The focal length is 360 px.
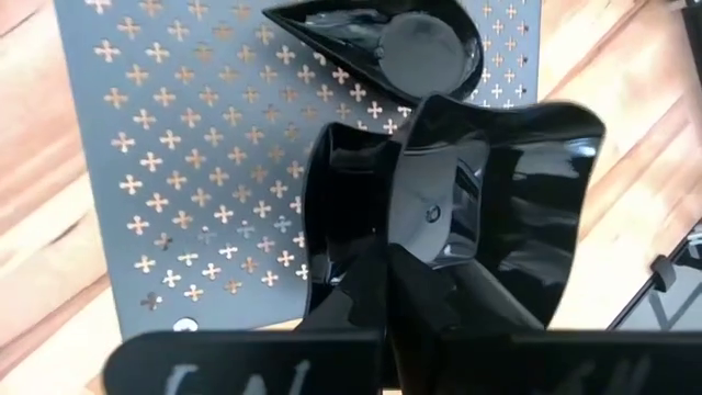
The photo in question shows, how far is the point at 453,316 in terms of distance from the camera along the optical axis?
2.50 inches

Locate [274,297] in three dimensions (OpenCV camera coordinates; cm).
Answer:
(-3.6, 4.4, 16.3)

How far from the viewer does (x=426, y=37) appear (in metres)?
0.150

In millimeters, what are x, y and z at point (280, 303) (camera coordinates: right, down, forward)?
(-34, 47, 164)

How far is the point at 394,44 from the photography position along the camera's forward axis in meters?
0.145

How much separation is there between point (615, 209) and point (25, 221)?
595 mm

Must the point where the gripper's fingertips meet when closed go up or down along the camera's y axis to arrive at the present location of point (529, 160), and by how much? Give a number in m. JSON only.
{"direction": "up", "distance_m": 0.034}

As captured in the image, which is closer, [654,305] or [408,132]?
[408,132]

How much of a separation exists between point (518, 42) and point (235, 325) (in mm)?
199

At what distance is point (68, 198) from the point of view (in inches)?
9.41

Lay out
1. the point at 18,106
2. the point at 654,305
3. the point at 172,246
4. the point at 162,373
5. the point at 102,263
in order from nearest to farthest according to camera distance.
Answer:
the point at 162,373
the point at 172,246
the point at 18,106
the point at 102,263
the point at 654,305

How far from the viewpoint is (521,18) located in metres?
0.184

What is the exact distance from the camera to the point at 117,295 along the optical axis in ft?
0.455

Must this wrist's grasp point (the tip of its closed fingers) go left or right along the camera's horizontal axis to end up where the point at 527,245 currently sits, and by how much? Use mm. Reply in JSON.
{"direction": "right", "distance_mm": 56}

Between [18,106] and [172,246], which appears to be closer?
[172,246]

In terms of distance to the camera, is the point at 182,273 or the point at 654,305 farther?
the point at 654,305

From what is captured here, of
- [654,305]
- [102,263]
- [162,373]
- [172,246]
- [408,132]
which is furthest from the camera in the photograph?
[654,305]

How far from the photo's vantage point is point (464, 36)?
15.7 centimetres

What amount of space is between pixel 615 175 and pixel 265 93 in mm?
467

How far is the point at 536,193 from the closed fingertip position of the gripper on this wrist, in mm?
67

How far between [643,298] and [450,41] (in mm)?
556

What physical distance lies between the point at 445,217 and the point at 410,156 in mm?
28

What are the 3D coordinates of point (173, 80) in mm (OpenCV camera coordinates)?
(-68, -46, 134)

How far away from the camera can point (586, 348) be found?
0.113 feet

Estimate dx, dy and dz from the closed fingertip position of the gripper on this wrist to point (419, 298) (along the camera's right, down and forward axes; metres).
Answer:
(0.003, 0.000, -0.038)

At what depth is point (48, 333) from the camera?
0.815 feet

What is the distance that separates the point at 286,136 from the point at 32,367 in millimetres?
262
